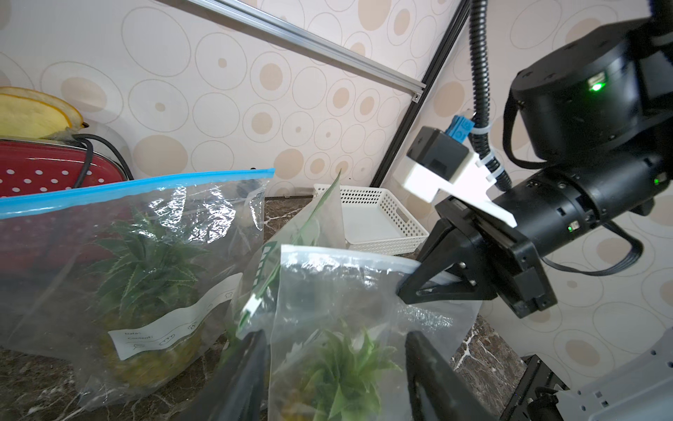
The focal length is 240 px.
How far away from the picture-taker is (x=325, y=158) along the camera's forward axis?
0.832 metres

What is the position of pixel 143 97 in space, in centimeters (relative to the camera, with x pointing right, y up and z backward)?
(-38.5, 21.3, -47.5)

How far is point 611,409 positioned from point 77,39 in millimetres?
966

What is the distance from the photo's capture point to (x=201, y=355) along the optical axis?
1.232 feet

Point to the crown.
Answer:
(342, 367)

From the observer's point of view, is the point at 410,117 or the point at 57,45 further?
the point at 410,117

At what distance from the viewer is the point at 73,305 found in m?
0.187

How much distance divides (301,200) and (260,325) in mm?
646

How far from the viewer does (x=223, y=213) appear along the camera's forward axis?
259mm

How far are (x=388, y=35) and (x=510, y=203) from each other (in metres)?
0.661

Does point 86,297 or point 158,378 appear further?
point 158,378

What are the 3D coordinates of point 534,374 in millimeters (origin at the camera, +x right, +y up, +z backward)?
(508, -388, -594)

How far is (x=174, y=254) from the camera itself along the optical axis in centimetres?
22.7

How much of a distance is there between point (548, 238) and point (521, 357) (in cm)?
73.2

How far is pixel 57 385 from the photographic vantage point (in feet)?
0.984

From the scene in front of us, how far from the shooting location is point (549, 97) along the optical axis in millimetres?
151

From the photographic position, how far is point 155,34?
16.93 inches

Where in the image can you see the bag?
(328, 292)
